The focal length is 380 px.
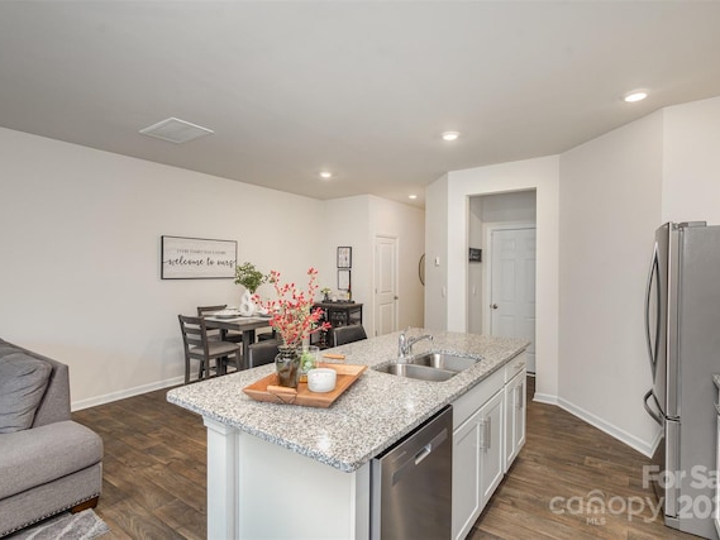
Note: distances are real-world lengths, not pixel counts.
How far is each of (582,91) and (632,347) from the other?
206cm

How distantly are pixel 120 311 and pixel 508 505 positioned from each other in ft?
13.3

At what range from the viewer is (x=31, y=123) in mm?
3261

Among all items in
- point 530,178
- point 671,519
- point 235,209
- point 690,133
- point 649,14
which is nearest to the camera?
point 649,14

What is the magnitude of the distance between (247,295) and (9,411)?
2.50 metres

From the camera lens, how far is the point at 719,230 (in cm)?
192

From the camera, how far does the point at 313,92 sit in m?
2.61

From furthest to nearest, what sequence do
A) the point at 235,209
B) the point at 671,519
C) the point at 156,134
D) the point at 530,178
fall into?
the point at 235,209
the point at 530,178
the point at 156,134
the point at 671,519

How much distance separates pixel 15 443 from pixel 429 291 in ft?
13.8

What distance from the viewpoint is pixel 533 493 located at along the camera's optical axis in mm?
2397

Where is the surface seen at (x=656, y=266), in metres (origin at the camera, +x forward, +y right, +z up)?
(2.26, 1.80, 0.02)

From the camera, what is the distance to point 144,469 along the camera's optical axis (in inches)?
106

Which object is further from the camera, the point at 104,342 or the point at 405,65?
the point at 104,342

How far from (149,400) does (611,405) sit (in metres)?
4.50

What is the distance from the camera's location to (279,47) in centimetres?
207

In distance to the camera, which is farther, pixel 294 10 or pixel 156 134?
pixel 156 134

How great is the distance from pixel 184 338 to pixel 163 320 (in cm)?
52

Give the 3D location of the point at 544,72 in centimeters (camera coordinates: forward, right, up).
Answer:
(231, 114, 121)

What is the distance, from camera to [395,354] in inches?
96.7

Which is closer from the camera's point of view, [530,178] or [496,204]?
[530,178]

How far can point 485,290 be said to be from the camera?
5351mm

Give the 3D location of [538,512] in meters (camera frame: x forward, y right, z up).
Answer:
(2.21, 1.05, -1.43)

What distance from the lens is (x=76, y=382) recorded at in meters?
3.82
